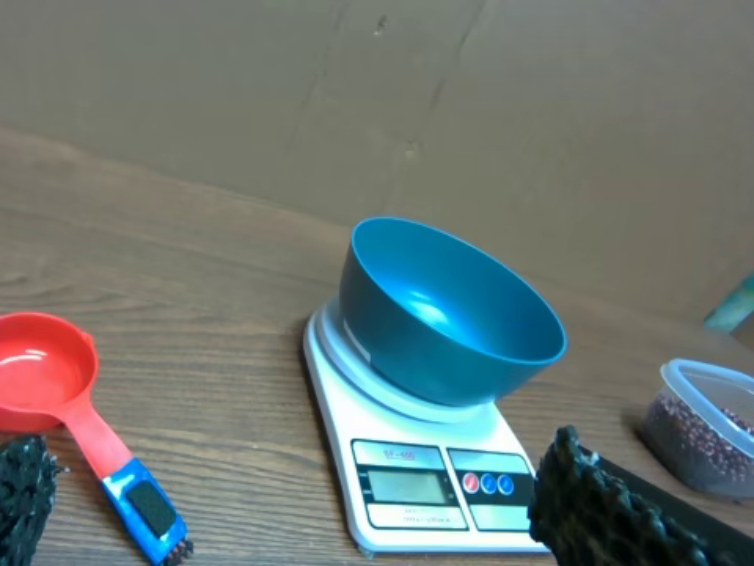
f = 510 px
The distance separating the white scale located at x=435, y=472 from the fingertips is 257mm.
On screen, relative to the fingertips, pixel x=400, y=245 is higher.
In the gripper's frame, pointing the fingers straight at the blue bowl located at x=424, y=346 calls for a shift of 74mm to the right and 98mm down.
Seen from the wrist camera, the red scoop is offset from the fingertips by 151mm to the left.
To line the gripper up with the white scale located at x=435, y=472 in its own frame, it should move 84mm to the right and 177mm down.
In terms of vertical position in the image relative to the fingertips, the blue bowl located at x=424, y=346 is further up.
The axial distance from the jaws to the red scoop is 163mm.
